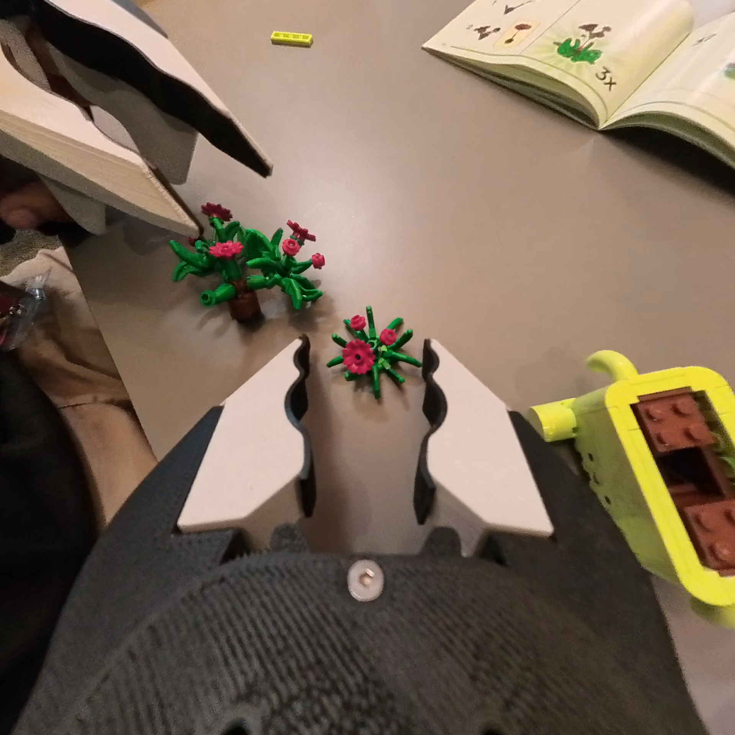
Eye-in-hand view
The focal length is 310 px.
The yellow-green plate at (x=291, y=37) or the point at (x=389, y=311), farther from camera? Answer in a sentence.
Between the yellow-green plate at (x=291, y=37) and the point at (x=389, y=311), the more distant from the lens is the yellow-green plate at (x=291, y=37).
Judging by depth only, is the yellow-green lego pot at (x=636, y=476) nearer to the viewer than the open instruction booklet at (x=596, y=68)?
Yes
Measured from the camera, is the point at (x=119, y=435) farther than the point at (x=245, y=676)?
Yes
